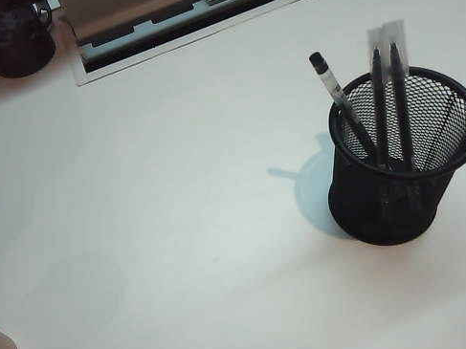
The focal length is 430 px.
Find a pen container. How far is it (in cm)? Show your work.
Pixel: (383, 205)
Endpoints: (342, 229), (437, 72)
Size in the image = sqrt((437 - 342)**2 + (229 - 72)**2) = 184 px
True size ~ 12.8 cm
Depth = focal length * true size / size in the image = 430 * 12.8 / 184 = 29.9 cm
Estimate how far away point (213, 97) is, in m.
0.44
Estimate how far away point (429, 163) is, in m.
0.34
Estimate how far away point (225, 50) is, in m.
0.47
